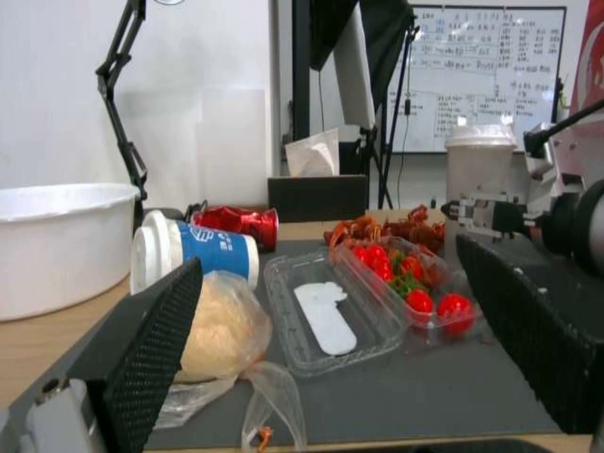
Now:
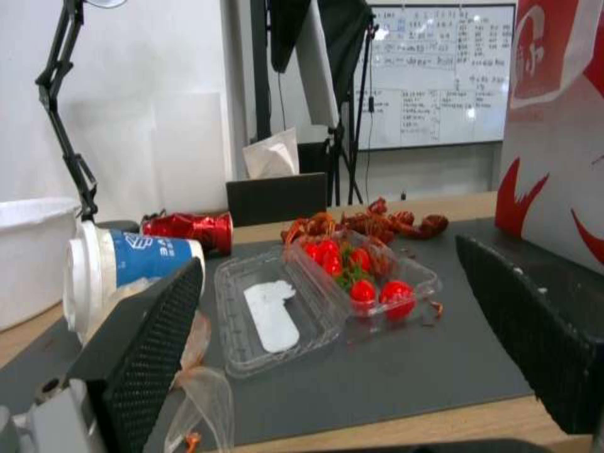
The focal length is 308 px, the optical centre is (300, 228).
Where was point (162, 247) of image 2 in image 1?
[222, 241]
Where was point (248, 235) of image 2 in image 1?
[290, 233]
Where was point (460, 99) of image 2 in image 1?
[500, 106]
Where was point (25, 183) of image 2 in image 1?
[80, 166]
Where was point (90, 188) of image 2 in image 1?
[141, 175]
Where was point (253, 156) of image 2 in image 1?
[295, 154]
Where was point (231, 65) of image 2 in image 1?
[275, 62]
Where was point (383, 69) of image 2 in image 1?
[419, 71]
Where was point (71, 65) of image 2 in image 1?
[129, 58]
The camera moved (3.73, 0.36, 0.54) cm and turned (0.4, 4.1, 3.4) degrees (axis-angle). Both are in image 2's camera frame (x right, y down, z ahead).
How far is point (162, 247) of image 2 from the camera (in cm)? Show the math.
Same point in image 1: (222, 241)
Lens distortion: small
Without the rotation = (222, 241) rotated by (-0.4, -4.1, -3.4) degrees = (199, 249)
Parallax in x = 199 - 162 = 37 px
Pixels from centre = 199 - 300 = -101 px
Depth = (focal length * move right - pixels from centre * move ahead) / parallax = (308 * 3.73 - (-101) * 0.54) / 37 = (1148.84 - (-54.54)) / 37 = 1203.38 / 37 = 32.5 cm
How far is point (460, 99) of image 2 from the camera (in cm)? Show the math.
Same point in image 1: (500, 106)
Lens distortion: small, but non-square pixels can throw off triangulation
Depth by eye ≈ 262.5 cm
